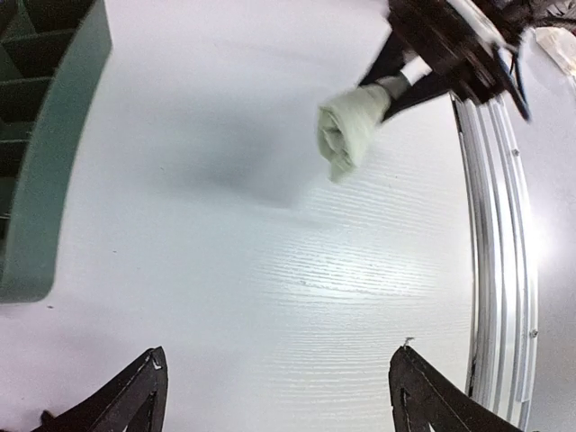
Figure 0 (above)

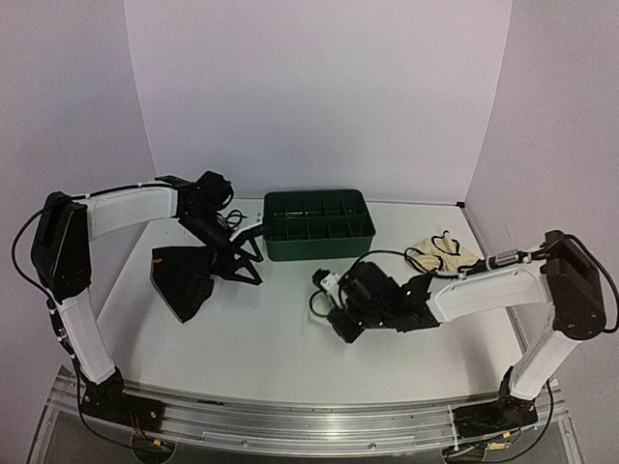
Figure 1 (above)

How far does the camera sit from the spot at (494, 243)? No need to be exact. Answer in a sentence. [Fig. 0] Its depth is about 29 cm.
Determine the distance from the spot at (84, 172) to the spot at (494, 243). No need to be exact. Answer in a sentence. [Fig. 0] I get 43 cm.
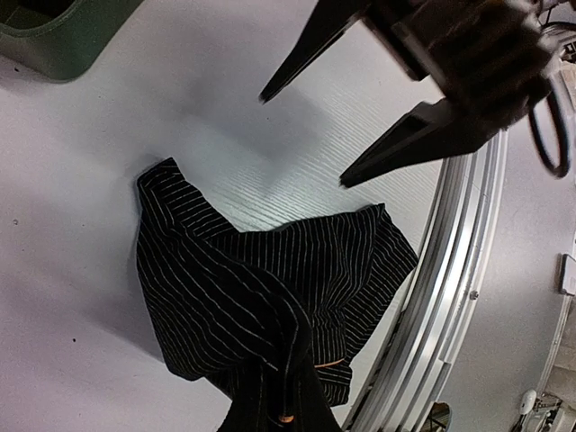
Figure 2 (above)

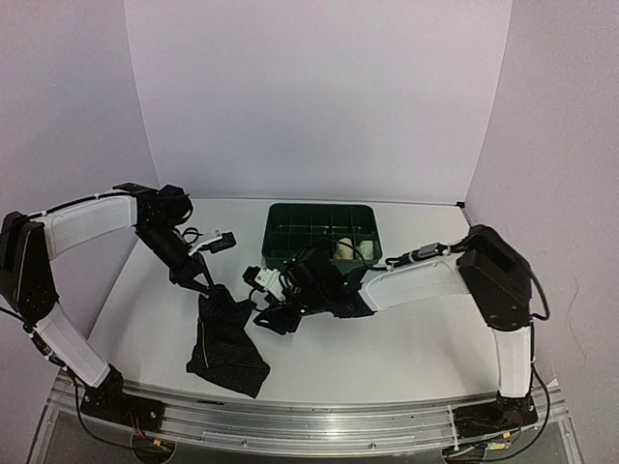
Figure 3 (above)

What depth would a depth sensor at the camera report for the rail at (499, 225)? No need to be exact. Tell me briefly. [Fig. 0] Somewhere near 30 cm.
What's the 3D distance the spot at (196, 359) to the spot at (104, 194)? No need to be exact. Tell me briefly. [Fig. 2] Roughly 13 cm.
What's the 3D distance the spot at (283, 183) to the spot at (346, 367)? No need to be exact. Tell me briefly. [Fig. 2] About 16 cm apart.
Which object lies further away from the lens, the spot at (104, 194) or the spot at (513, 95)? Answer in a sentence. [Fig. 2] The spot at (104, 194) is the farther one.
